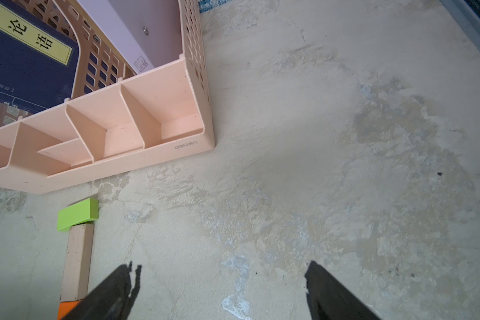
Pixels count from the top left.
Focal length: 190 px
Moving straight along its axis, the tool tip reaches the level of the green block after 0.166 m.
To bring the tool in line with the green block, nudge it left.
